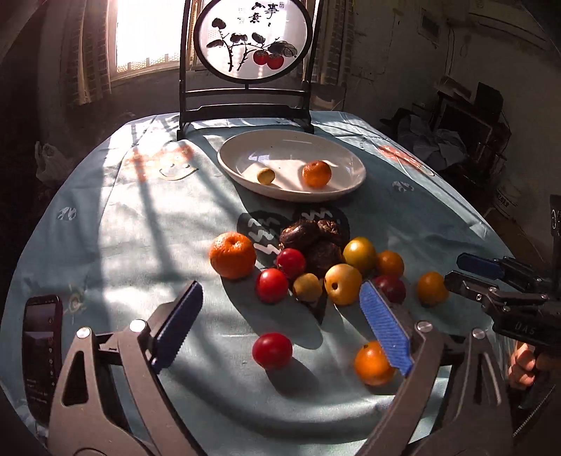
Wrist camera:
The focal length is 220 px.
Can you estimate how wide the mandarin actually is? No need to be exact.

0.04 m

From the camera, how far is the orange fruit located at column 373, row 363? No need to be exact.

0.12 m

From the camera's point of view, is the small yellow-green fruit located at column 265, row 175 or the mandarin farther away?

the small yellow-green fruit

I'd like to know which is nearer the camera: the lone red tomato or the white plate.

the lone red tomato

